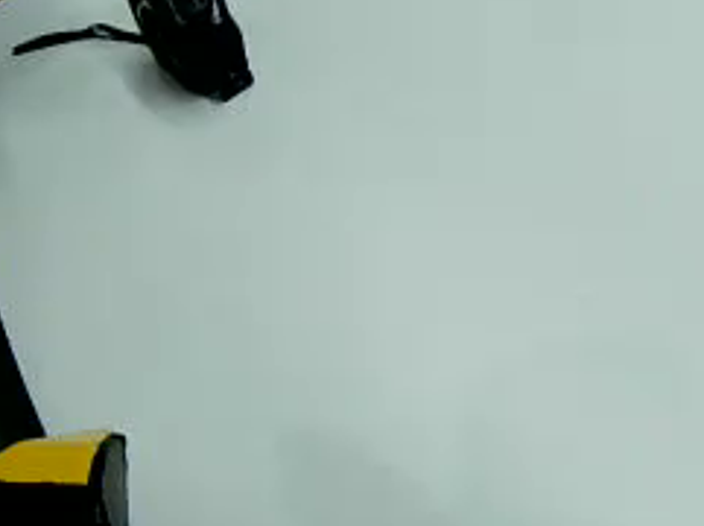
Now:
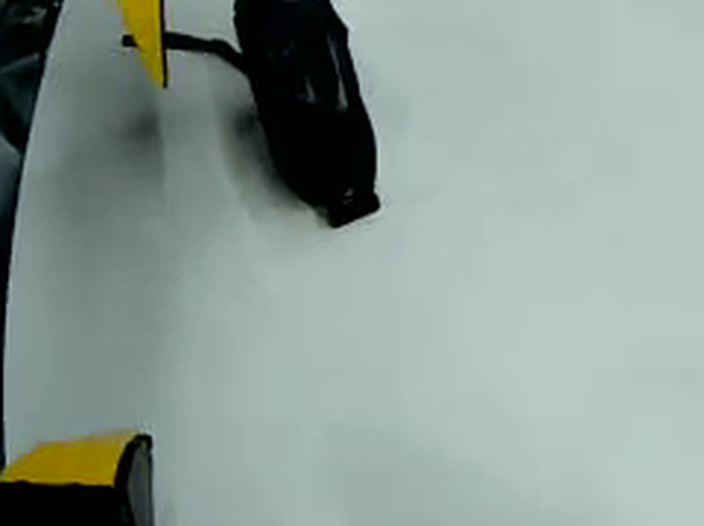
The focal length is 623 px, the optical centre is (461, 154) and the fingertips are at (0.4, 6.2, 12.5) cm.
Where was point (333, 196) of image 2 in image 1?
[220, 82]
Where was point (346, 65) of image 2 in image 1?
out of view
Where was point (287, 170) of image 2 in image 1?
[183, 77]
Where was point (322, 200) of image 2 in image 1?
[213, 88]
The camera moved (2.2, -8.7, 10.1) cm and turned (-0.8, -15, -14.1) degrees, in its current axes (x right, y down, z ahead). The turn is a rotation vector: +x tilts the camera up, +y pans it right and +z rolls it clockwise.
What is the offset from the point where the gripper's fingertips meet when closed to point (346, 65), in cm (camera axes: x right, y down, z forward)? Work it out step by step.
Same point in image 1: out of view, so can't triangulate
Depth by eye ≈ 25.3 cm
Right of the camera ≈ -4.8 cm
Down from the camera ≈ -3.7 cm
Offset = (right, down, depth) - fingertips = (-4.8, -3.7, 25.3) - (0.4, 6.2, 12.5) = (-5.2, -9.9, 12.8) cm
Would the fingertips close on that exact spot? no
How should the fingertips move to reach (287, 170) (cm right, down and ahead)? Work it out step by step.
Same point in image 1: (183, 77)
Lens distortion: too large to triangulate
Depth by eye ≈ 27.1 cm
Right of the camera ≈ -7.8 cm
Down from the camera ≈ 0.7 cm
Offset = (right, down, depth) - fingertips = (-7.8, 0.7, 27.1) - (0.4, 6.2, 12.5) = (-8.2, -5.5, 14.6) cm
Would the fingertips close on that exact spot? no
